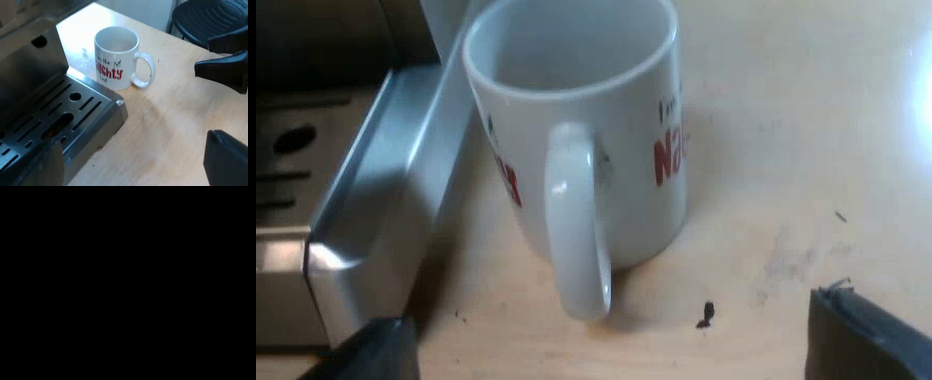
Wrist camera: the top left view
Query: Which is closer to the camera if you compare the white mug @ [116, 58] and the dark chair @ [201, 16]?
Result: the white mug
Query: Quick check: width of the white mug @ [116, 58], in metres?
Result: 0.099m
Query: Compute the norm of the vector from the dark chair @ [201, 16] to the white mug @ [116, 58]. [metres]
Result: 0.777m
